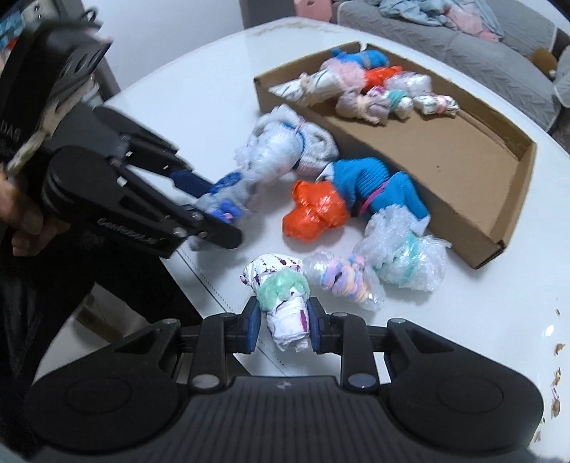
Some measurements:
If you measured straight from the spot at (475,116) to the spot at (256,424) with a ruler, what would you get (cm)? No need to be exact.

42

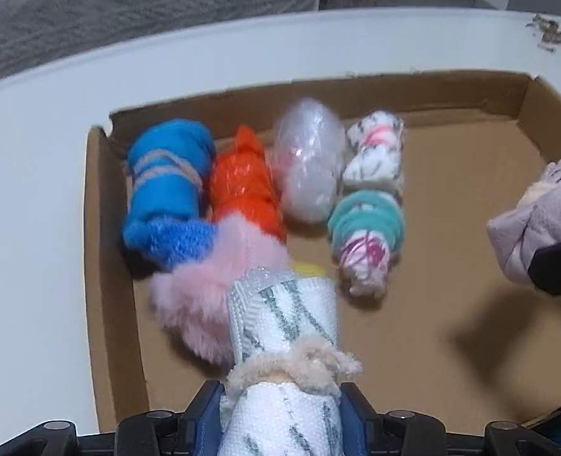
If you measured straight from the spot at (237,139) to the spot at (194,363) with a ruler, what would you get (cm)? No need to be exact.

13

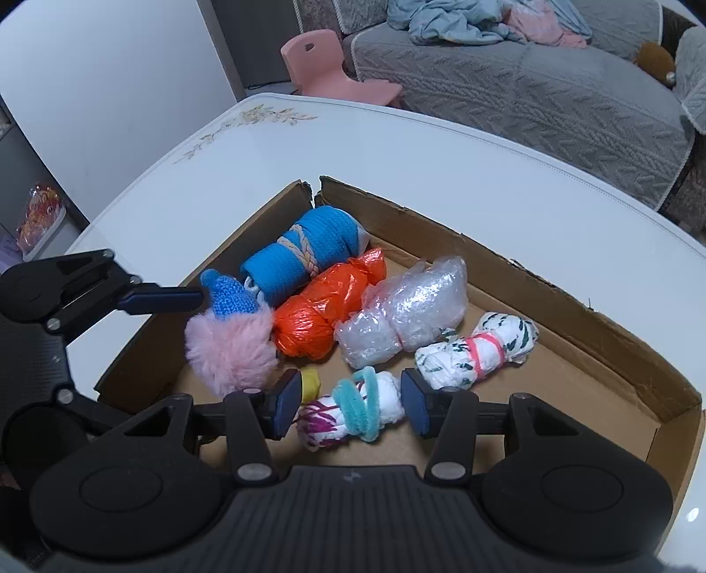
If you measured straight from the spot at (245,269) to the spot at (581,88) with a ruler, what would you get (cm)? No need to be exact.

96

